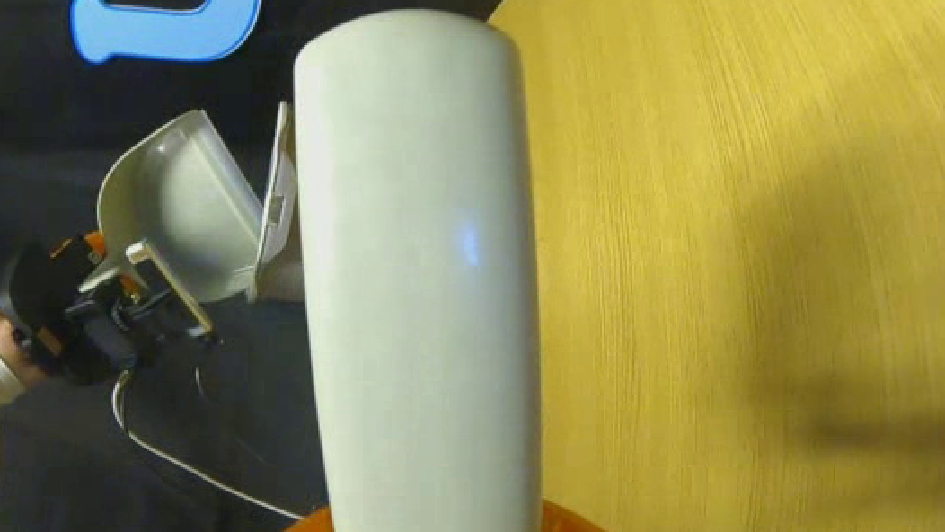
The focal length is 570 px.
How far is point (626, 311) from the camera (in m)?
0.385
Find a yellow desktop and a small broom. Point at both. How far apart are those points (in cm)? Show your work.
Yellow desktop: at (886, 196), depth ≈ 20.4 cm
Small broom: at (421, 306), depth ≈ 8.2 cm
Offset in the image plane ≈ 22.1 cm
Depth offset = 20.4 - 8.2 = 12.2 cm
Distance = √(offset in the image plane² + depth offset²) = √(22.1² + 12.2²) = 25.2 cm
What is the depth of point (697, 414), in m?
0.303
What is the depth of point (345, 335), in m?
0.085
